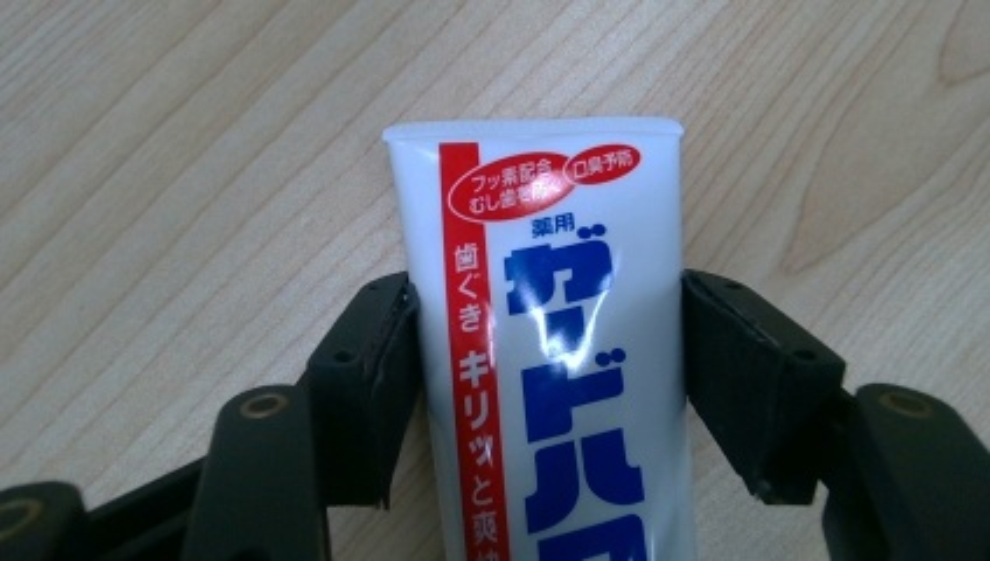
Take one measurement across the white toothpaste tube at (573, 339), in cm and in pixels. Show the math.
True size: about 4.3 cm
Edge pixels: (421, 345), (680, 336)
Apparent size = sqrt((680 - 421)^2 + (345 - 336)^2) = 259 px
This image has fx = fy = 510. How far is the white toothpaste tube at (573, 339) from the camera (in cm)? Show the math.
Depth = focal length * true size / apparent size = 510 * 4.3 / 259 = 8.5 cm
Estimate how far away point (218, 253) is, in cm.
10.8
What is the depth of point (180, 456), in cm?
10.6
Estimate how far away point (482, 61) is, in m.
0.110
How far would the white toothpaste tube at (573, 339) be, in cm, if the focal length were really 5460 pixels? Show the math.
Depth = focal length * true size / apparent size = 5460 * 4.3 / 259 = 90.6 cm
